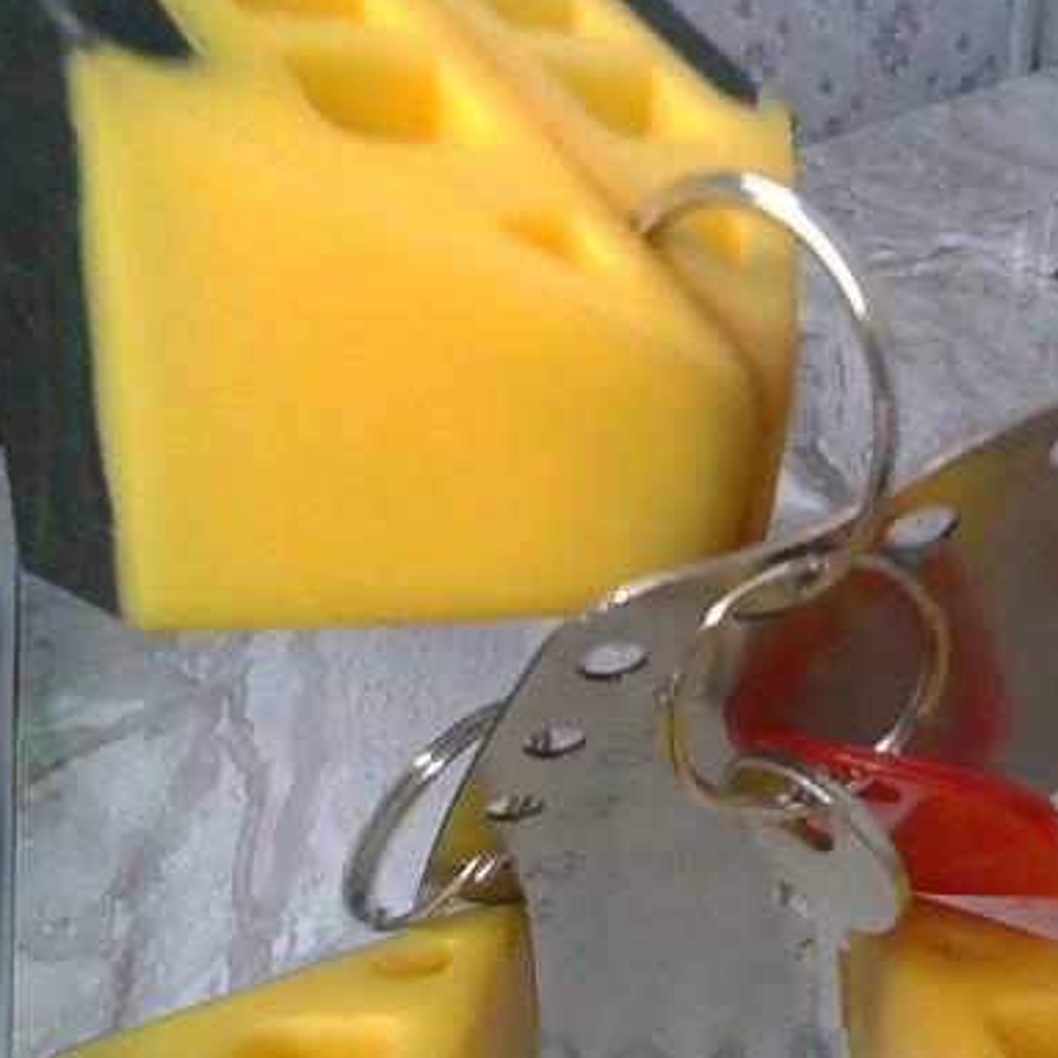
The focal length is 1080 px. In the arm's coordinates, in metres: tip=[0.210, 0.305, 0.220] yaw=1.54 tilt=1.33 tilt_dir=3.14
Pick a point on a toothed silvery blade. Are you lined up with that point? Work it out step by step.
Toothed silvery blade: at (675, 1042)
Where the gripper would land if lowered vertically: (689, 951)
Offset right in the image ~ -0.003 m
Offset up in the image ~ -0.002 m
Image right, in the arm's axes = (cos(yaw), sin(yaw)) = (cos(1.54), sin(1.54)) = (0.031, 1.000)
Image up, in the arm's axes = (-sin(yaw), cos(yaw)) = (-1.000, 0.031)
Move = offset right * image right + offset up * image up = -0.003 * (0.031, 1.000) + (-0.002) * (-1.000, 0.031) = (0.002, -0.003) m
Target = tip + move = (0.210, 0.305) + (0.002, -0.003) = (0.212, 0.302) m
Length of the move = sqrt(0.002**2 + (-0.003)**2) = 0.004 m
Lined up (within 0.02 m)? 0.004 < 0.02, so yes
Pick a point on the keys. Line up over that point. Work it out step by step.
Keys: at (965, 832)
Where the gripper would land if lowered vertically: (689, 951)
Offset right in the image ~ 0.023 m
Offset up in the image ~ -0.002 m
Image right, in the arm's axes = (cos(yaw), sin(yaw)) = (cos(1.54), sin(1.54)) = (0.031, 1.000)
Image up, in the arm's axes = (-sin(yaw), cos(yaw)) = (-1.000, 0.031)
Move = offset right * image right + offset up * image up = 0.023 * (0.031, 1.000) + (-0.002) * (-1.000, 0.031) = (0.003, 0.023) m
Target = tip + move = (0.210, 0.305) + (0.003, 0.023) = (0.213, 0.328) m
Length of the move = sqrt(0.003**2 + 0.023**2) = 0.023 m
Lined up before the move (within 0.02 m)? 0.023 >= 0.02, so no
